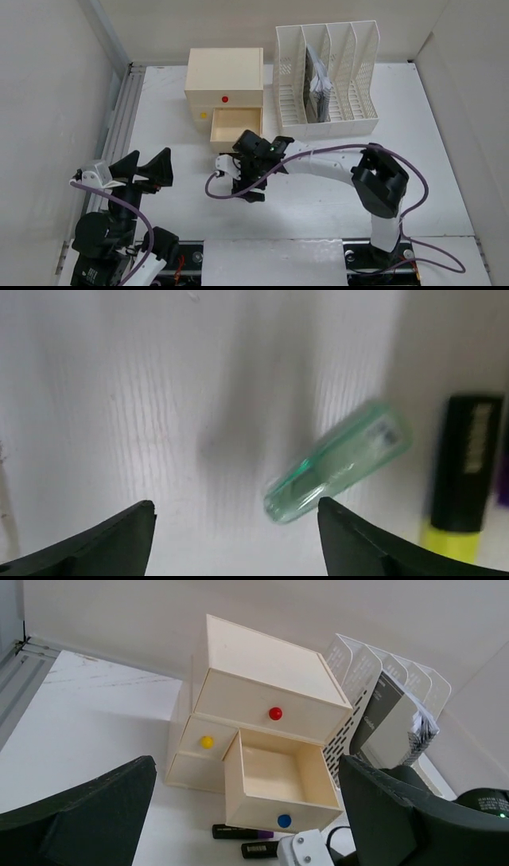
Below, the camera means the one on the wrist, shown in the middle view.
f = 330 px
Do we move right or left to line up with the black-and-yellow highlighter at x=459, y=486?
right

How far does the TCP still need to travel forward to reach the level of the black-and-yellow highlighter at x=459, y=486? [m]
0.016

